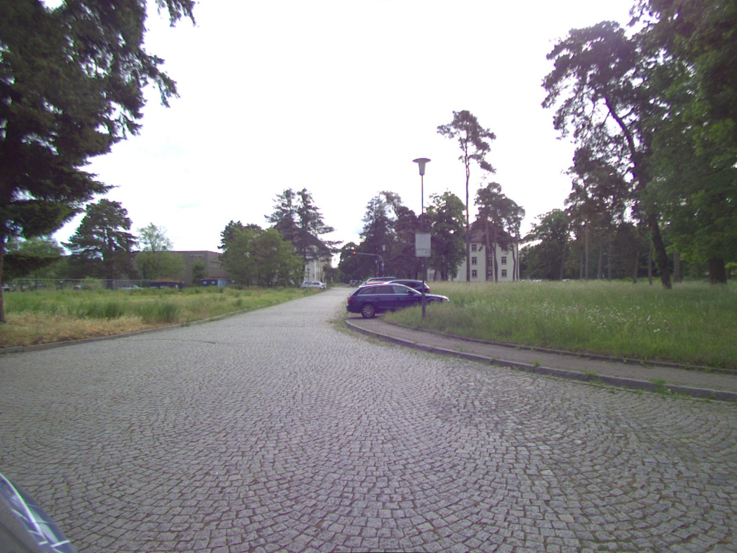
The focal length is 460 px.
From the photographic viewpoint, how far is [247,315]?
2584 centimetres

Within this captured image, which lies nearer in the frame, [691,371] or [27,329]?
[691,371]

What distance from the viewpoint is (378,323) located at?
1763 cm

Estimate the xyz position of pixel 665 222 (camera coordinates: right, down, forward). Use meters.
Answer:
(23.75, -4.19, 35.68)

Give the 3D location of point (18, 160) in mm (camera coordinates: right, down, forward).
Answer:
(-9847, -3185, 13375)

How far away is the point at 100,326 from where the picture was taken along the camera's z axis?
50.0 feet

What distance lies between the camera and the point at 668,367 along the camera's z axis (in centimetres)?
770

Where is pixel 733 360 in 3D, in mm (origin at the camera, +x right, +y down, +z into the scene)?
(6068, 1349, 7381)

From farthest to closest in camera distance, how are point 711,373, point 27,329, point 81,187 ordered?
point 81,187
point 27,329
point 711,373

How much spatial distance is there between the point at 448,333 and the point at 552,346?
328 cm

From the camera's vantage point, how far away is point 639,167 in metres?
30.4

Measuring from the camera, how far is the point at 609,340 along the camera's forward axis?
941 cm

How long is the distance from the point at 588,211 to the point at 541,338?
211 feet

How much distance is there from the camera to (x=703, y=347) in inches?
326

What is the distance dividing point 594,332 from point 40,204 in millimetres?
15589

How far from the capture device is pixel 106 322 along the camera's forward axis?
717 inches

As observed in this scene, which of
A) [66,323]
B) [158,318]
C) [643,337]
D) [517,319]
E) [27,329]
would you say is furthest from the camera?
[158,318]

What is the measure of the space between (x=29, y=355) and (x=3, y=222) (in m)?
3.31

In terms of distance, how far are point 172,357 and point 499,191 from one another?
75.6m

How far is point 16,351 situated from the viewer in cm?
1176

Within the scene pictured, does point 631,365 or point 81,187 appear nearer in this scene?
point 631,365

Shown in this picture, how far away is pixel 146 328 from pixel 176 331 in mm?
1042

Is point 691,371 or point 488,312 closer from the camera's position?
point 691,371
